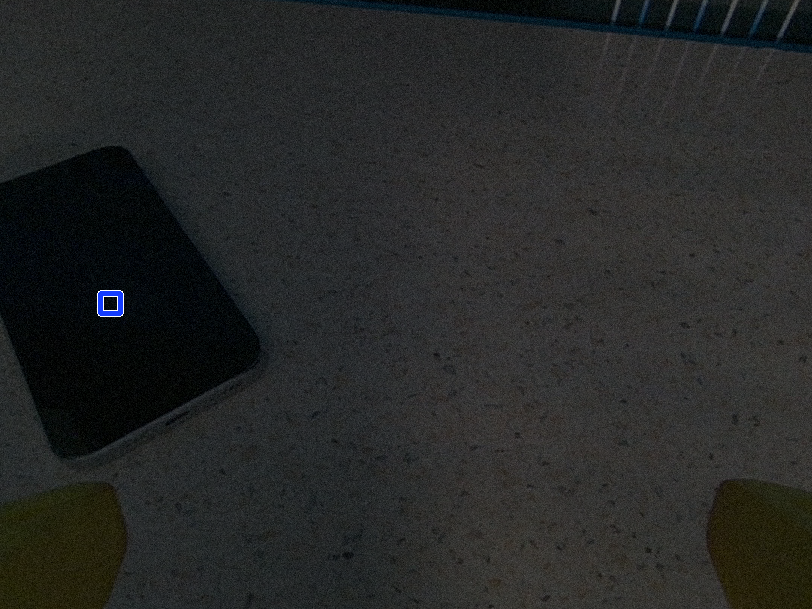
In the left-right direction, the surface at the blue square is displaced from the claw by 107 millimetres left.
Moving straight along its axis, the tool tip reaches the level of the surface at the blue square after 117 millimetres.
